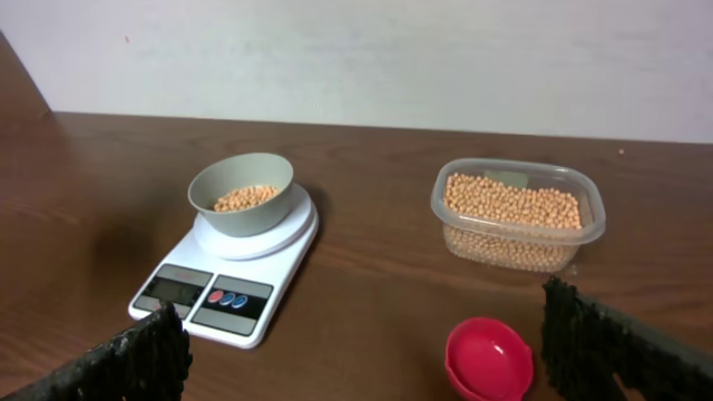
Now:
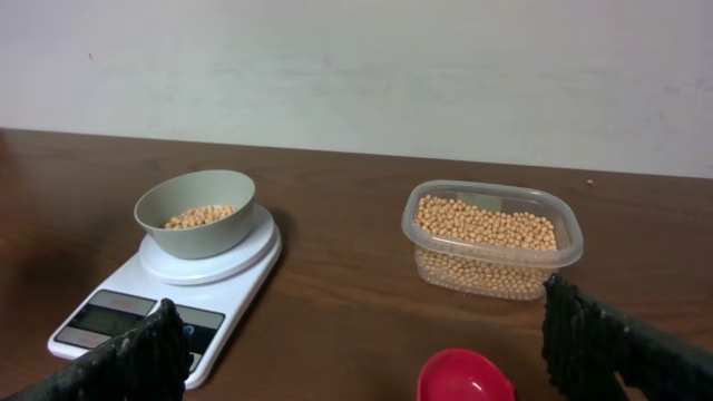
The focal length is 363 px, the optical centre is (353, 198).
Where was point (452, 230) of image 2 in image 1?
[479, 207]
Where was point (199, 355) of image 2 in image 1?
[254, 321]
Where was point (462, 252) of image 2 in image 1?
[487, 229]
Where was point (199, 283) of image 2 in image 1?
[249, 258]
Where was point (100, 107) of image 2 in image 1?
[140, 88]
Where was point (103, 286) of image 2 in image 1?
[166, 261]
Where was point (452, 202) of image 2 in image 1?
[479, 179]
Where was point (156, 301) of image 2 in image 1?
[213, 273]
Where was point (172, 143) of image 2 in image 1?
[208, 121]
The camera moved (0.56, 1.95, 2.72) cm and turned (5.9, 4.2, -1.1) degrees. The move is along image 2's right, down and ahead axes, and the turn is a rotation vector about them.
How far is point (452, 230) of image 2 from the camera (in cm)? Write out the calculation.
Same point in image 1: (479, 207)
Lens distortion: small
Corrected for the turn = (479, 207) rotated by (-5.9, -4.2, 1.1) degrees = (450, 246)
Parallax in y = 246 - 230 = 16 px
Pixels from centre = 246 - 198 = 48 px
Depth = (focal length · move down - pixels from centre · move ahead) / parallax = (363 · 1.95 - 48 · 2.72) / 16 = (707.85 - 130.56) / 16 = 577.29 / 16 = 36.1 cm
